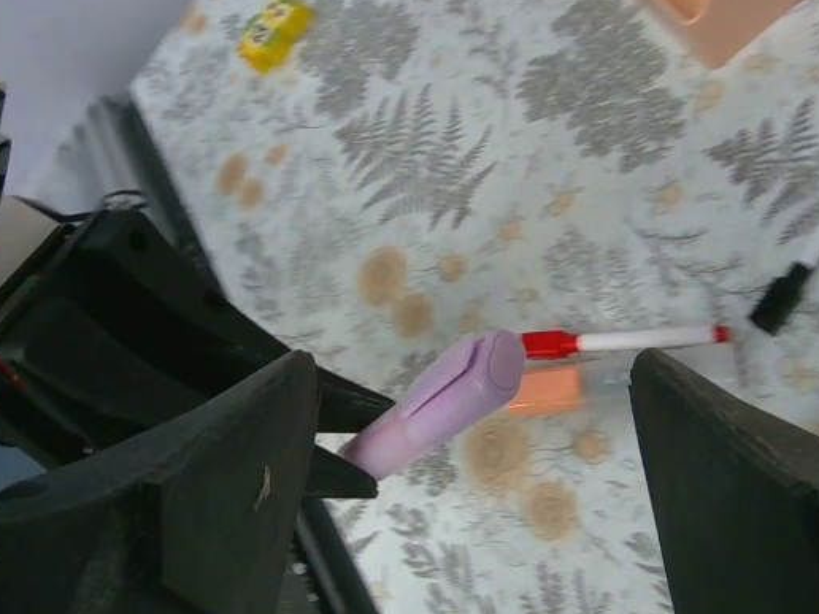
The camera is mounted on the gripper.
[request] Any idea how wide the purple highlighter is? (in centimetres) Number only.
[reply] 2.1
[request] Where along the depth axis is the purple highlighter, counting from the camera? (in centimetres) Number only.
[reply] 19.1
[request] Estimate how far from the lens the red marker at pixel (548, 343) is. (in centimetres) Number only.
[reply] 35.5
